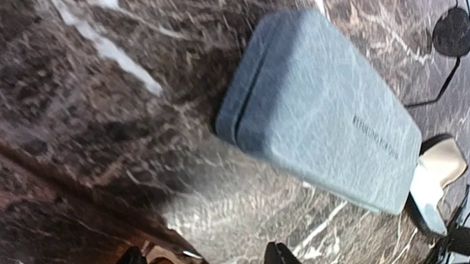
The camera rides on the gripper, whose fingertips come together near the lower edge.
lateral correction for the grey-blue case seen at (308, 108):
Right.
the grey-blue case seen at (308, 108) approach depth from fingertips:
0.031 metres.
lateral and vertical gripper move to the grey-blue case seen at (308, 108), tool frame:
Right by 0.038 metres and up by 0.045 metres.
